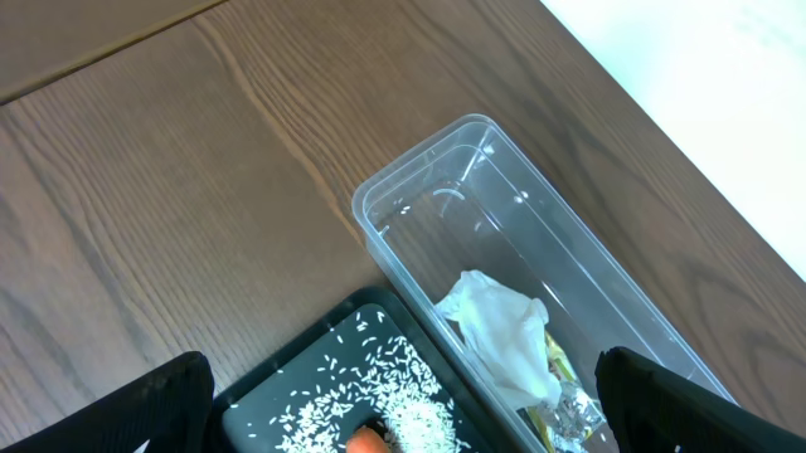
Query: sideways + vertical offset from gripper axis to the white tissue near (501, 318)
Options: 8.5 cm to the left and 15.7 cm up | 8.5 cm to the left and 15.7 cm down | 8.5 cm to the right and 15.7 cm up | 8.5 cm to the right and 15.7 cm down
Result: 8.5 cm to the right and 15.7 cm down
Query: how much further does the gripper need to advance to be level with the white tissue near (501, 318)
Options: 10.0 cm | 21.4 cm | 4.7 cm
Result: 21.4 cm
